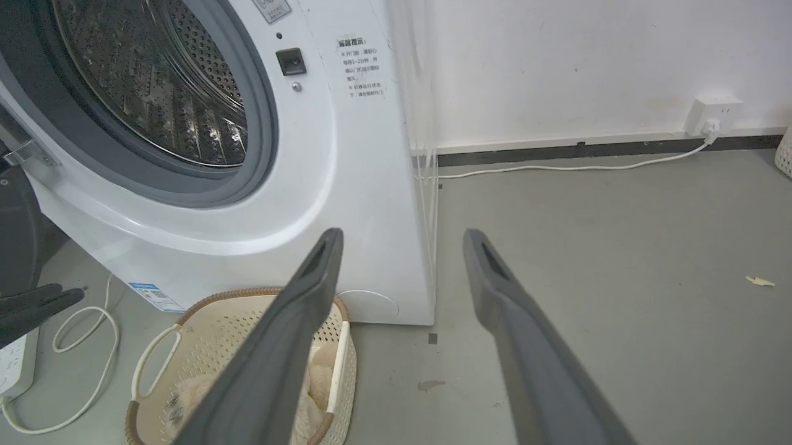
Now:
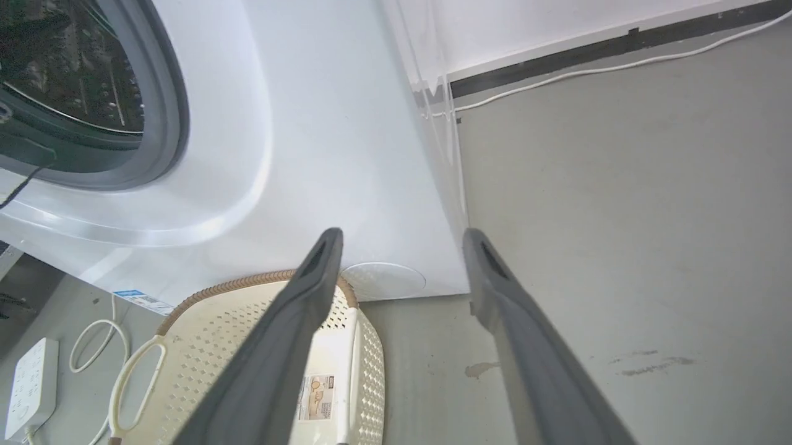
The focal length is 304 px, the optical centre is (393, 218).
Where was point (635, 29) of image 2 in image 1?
[582, 143]
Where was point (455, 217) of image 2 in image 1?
[427, 267]
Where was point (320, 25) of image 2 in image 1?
[373, 157]
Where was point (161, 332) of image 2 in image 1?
[180, 322]
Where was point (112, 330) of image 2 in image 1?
[103, 317]
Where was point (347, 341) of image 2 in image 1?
[338, 347]
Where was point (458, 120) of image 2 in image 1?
[440, 185]
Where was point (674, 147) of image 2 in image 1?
[595, 238]
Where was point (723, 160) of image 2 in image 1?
[626, 253]
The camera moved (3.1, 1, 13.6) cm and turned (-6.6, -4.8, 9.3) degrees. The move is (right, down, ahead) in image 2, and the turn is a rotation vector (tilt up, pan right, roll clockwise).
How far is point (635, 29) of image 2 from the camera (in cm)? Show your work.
Match in image 1: (582, 143)
Lens distortion: too large to triangulate
Depth ≈ 59.6 cm
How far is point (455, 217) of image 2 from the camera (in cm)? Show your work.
Match in image 1: (427, 267)
Lens distortion: small
With the camera's turn undone = (427, 267) rotated by (6.6, 4.8, -9.3) degrees = (457, 224)
Shift in y = 224 - 217 = 7 px, too small to triangulate
Depth ≈ 29.4 cm
